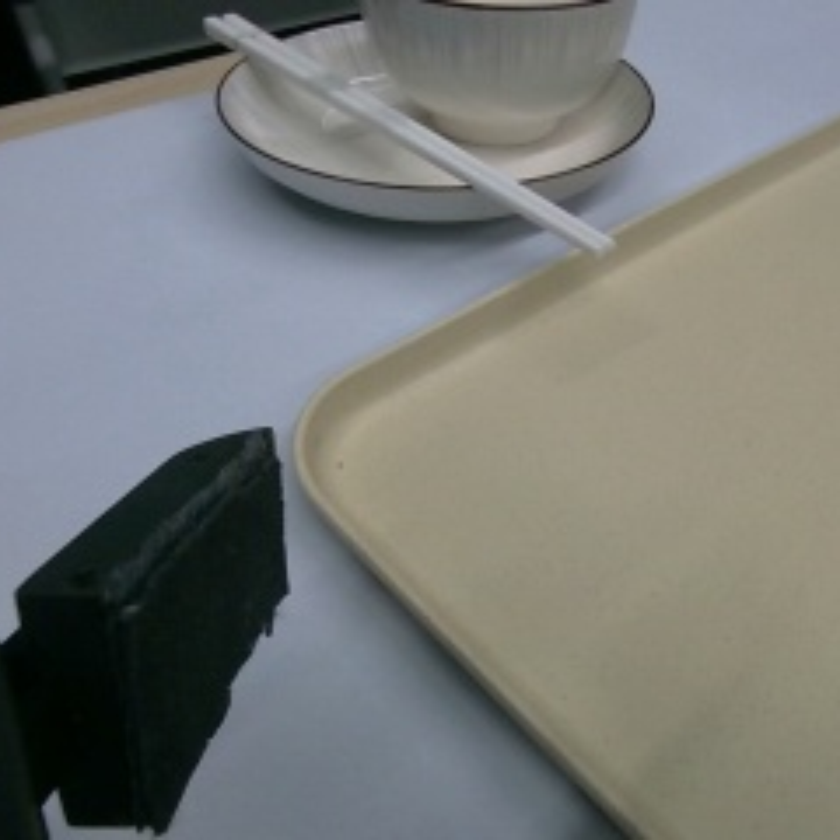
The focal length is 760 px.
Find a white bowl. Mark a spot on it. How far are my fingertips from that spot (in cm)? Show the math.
Where the fingertips would meet: pixel (589, 470), depth ≈ 11.4 cm
White bowl: pixel (502, 61), depth ≈ 28.0 cm
Ahead = object depth - fingertip depth = 28.0 - 11.4 = 16.6 cm
Right of the fingertips ≈ -1.8 cm
Down from the fingertips ≈ -14.0 cm
Total distance = sqrt(ahead^2 + right^2 + down^2) = sqrt(16.6^2 + (-1.8)^2 + (-14.0)^2) = 21.8 cm
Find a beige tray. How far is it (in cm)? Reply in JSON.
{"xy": [603, 470], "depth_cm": 21.2}
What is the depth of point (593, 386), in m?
0.236
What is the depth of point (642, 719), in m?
0.162
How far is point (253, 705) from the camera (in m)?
0.163
